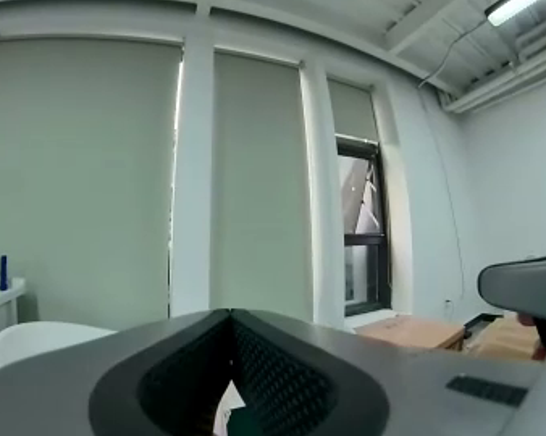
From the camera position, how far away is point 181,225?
1.269 meters

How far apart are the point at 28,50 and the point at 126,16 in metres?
0.802

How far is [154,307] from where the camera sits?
1.282m

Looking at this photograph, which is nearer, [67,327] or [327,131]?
[67,327]

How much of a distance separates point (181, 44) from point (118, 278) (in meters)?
1.697

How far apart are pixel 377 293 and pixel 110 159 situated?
2431mm

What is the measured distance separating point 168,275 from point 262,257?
1.985 feet

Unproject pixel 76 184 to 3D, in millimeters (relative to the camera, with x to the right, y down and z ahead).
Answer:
(-1137, -175, 1134)

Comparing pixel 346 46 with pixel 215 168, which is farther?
pixel 346 46

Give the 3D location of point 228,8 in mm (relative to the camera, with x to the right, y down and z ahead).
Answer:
(-265, -1492, 1359)

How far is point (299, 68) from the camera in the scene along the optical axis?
74.41 inches

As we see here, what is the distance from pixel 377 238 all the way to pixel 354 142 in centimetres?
87.8

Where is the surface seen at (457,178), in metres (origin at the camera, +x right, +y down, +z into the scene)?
(2.108, -0.398, 2.488)

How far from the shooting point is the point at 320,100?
173.8 cm

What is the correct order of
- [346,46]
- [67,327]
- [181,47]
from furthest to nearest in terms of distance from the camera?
1. [346,46]
2. [181,47]
3. [67,327]

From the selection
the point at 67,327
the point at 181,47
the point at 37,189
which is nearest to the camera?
the point at 67,327

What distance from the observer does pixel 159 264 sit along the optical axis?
1318mm

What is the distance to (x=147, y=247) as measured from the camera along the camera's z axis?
129.6cm

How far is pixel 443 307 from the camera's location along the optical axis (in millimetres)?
2140

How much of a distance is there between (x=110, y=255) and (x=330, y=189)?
4.762 ft

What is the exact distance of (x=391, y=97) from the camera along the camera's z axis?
6.959 feet

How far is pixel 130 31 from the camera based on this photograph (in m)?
1.256
